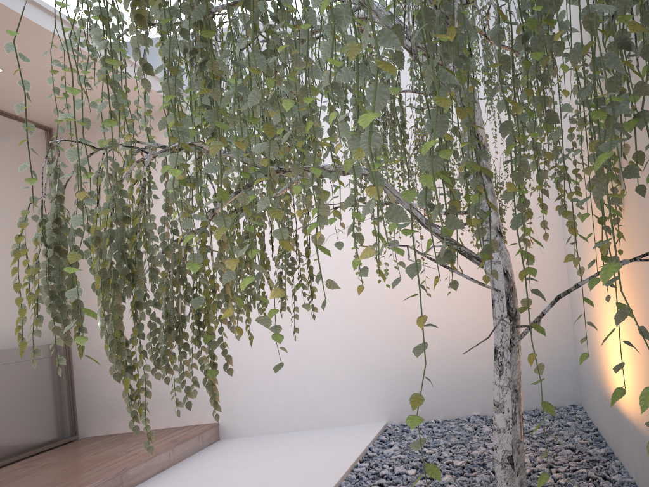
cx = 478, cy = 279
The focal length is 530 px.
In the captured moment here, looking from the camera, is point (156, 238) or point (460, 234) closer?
point (156, 238)

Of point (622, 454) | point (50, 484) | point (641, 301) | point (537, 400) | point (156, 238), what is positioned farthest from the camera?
point (537, 400)

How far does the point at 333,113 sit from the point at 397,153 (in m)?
1.62

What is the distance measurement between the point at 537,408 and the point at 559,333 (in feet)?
1.90

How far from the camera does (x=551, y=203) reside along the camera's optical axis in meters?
4.04

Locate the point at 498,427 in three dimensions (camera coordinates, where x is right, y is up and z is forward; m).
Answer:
(0.08, -0.46, 1.65)

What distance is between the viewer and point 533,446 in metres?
3.12

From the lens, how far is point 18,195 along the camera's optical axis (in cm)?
387

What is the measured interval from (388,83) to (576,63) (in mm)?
1659

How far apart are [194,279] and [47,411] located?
3.51 meters

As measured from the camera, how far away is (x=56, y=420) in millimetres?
4005

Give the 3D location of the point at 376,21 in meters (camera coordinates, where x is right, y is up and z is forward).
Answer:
(-0.36, 0.90, 1.85)

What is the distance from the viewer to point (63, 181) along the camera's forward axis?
4220 millimetres

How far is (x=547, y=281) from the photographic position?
403 cm

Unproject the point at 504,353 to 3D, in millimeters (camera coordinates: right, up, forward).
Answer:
(98, -229, 1653)

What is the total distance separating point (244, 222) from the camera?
189 centimetres

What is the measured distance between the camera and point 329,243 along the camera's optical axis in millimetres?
4114

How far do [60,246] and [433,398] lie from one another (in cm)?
309

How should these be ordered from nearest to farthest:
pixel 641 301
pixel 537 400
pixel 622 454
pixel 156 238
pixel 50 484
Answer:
pixel 156 238 → pixel 641 301 → pixel 622 454 → pixel 50 484 → pixel 537 400

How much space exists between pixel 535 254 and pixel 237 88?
3166 millimetres

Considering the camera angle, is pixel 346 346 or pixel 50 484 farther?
pixel 346 346

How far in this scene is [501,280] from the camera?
1649 mm

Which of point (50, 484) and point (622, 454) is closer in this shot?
point (622, 454)
